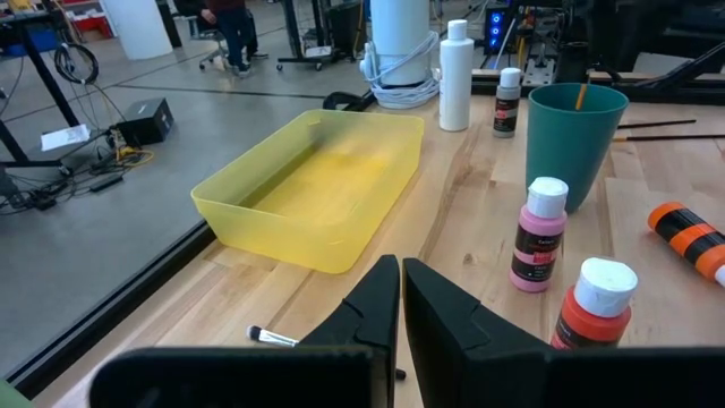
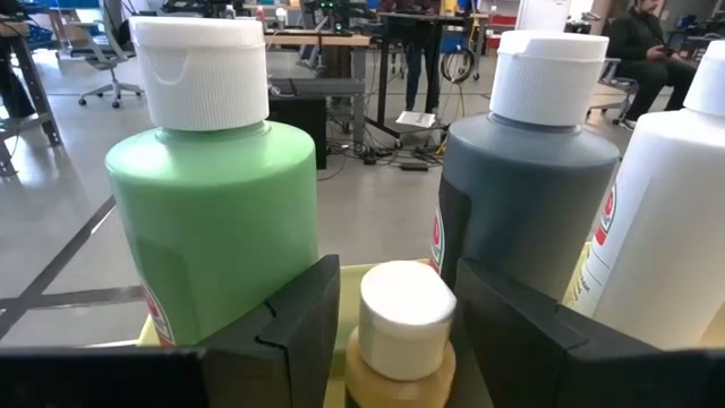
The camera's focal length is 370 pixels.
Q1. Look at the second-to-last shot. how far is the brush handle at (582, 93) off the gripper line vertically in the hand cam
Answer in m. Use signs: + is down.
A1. -0.038

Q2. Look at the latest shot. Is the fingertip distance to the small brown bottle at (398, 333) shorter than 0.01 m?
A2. no

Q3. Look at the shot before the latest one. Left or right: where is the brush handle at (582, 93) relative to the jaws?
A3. right

